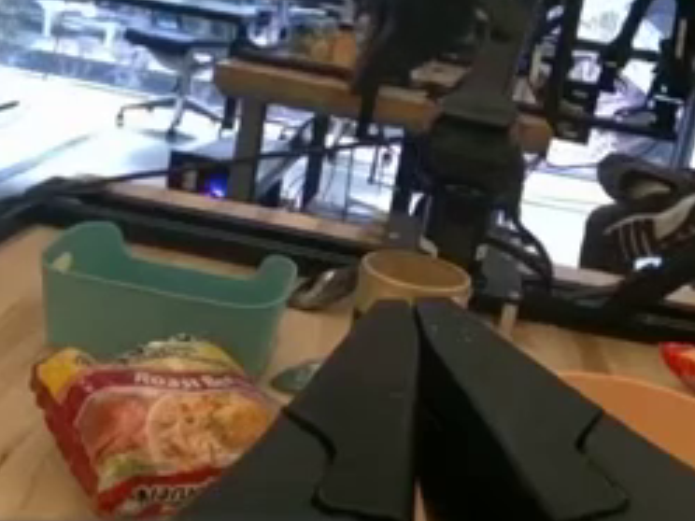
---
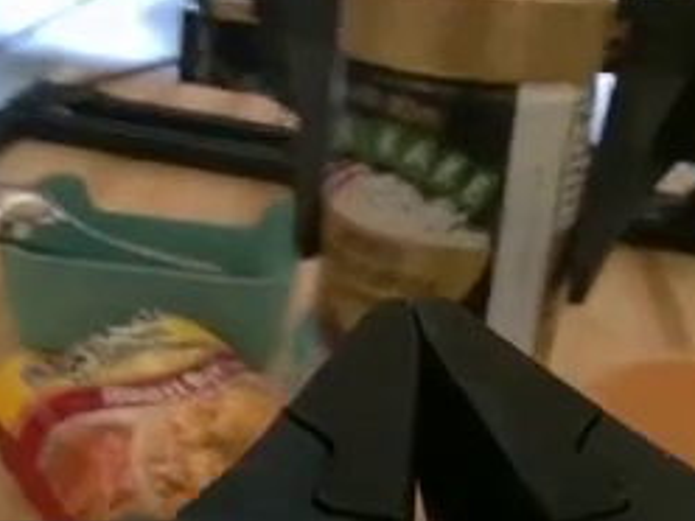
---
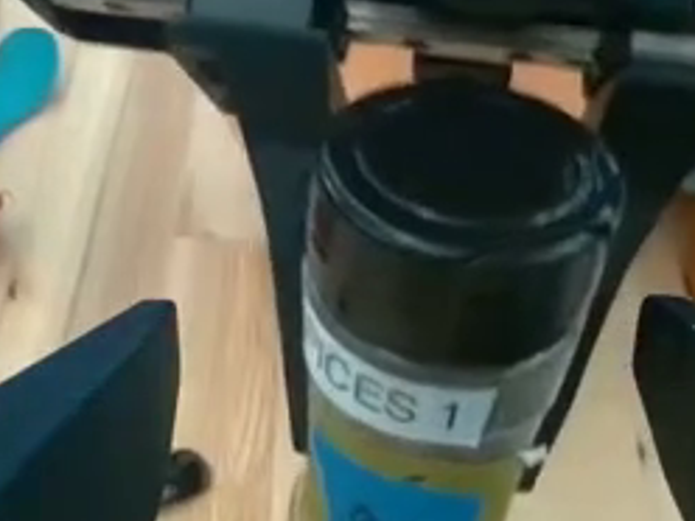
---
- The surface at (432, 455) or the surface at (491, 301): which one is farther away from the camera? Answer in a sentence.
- Between the surface at (432, 455) and the surface at (491, 301), the one lying at greater depth is the surface at (432, 455).
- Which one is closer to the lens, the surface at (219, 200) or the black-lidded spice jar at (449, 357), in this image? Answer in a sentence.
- Looking at the surface at (219, 200) and the black-lidded spice jar at (449, 357), what sits nearer the lens is the black-lidded spice jar at (449, 357).
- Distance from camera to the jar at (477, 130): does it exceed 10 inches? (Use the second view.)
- Nope.
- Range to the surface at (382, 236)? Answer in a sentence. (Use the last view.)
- Relative to the camera, the surface at (382, 236) sits at a depth of 4.6 inches.
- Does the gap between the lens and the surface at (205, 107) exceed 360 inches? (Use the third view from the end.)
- Nope.
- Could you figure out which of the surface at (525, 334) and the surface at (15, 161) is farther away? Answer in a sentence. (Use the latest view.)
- Checking the surface at (525, 334) against the surface at (15, 161), the farther from the camera turns out to be the surface at (15, 161).
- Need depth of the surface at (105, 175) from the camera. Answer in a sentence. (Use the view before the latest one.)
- The surface at (105, 175) lies at roughly 26.2 inches from the camera.
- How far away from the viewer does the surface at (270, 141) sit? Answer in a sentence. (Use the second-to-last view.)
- From the lens, the surface at (270, 141) is about 28.7 inches away.
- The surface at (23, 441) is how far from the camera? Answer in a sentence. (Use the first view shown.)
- The image puts the surface at (23, 441) at a depth of 18.6 inches.
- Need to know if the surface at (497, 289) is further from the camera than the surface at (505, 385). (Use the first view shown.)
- Yep.
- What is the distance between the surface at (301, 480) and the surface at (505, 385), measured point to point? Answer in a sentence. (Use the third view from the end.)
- In the real scene, the surface at (301, 480) and the surface at (505, 385) are separated by 1.0 inches, point to point.
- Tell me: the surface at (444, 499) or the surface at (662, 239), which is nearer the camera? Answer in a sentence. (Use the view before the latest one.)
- Of the surface at (662, 239) and the surface at (444, 499), the one nearer the lens is the surface at (444, 499).
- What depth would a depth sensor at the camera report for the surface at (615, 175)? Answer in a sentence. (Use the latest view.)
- The image puts the surface at (615, 175) at a depth of 5.0 inches.
